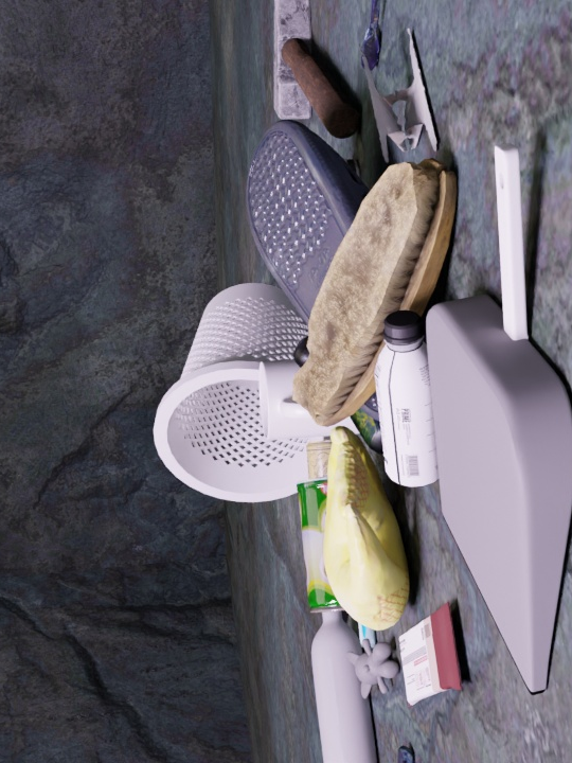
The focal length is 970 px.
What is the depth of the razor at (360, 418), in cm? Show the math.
Opposite edges: (296, 345), (382, 443)
Real size across the view: about 10.8 cm
Size in the image = sqrt((382 - 296)^2 + (443 - 345)^2) = 130 px
Distance = focal length * real size / size in the image = 970 * 10.8 / 130 = 80.6 cm
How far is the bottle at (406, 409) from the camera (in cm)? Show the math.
Opposite edges: (397, 310), (413, 488)
Real size across the view: about 11.2 cm
Size in the image = sqrt((413 - 397)^2 + (488 - 310)^2) = 179 px
Distance = focal length * real size / size in the image = 970 * 11.2 / 179 = 60.7 cm
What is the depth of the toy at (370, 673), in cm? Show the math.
Opposite edges: (365, 639), (384, 693)
Real size across the view: about 5.1 cm
Size in the image = sqrt((384 - 365)^2 + (693 - 639)^2) = 57 px
Distance = focal length * real size / size in the image = 970 * 5.1 / 57 = 86.8 cm
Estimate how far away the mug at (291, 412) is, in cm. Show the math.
Opposite edges: (291, 360), (291, 438)
Real size across the view: about 7.1 cm
Size in the image = 438 - 360 = 78 px
Distance = focal length * real size / size in the image = 970 * 7.1 / 78 = 88.3 cm
